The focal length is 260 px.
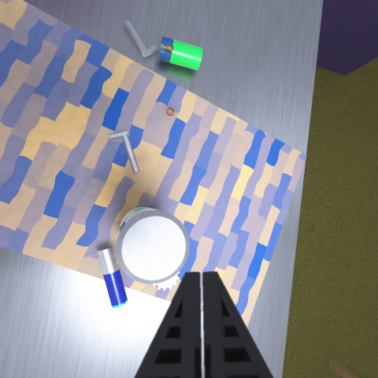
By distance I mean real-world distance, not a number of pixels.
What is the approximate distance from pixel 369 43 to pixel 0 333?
1.614m

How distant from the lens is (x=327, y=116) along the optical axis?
143.6 centimetres

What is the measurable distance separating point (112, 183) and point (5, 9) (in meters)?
0.218

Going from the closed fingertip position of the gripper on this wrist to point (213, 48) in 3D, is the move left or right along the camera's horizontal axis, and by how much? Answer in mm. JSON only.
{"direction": "right", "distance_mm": 27}

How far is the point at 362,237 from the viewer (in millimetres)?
1455

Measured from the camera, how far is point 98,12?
12.56 inches

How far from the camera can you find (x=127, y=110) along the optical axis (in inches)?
12.64

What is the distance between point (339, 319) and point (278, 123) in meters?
1.477

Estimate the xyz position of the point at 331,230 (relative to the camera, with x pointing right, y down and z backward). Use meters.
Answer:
(0.779, 0.226, -1.407)

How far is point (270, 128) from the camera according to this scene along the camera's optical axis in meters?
0.366

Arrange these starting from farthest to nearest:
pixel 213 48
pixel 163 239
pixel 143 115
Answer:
1. pixel 213 48
2. pixel 143 115
3. pixel 163 239

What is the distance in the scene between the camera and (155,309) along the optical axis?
1.045ft

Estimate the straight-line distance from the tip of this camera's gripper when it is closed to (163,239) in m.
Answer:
0.093

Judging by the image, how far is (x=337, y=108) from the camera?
1.454 meters

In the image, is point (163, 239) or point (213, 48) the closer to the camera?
point (163, 239)

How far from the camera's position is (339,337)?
1388mm

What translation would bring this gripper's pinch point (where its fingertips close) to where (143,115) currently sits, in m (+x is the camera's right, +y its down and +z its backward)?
(-0.060, -0.130, -0.225)

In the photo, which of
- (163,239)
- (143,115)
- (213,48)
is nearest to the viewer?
(163,239)

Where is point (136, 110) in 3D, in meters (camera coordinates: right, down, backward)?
(-0.064, -0.096, -0.323)

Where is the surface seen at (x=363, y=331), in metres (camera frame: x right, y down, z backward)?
(0.976, 0.795, -1.427)

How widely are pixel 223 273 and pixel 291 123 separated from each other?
0.231 metres

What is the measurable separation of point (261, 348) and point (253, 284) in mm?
86

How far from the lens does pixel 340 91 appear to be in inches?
57.65

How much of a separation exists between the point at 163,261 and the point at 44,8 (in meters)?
0.315

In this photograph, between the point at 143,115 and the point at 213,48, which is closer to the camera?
the point at 143,115
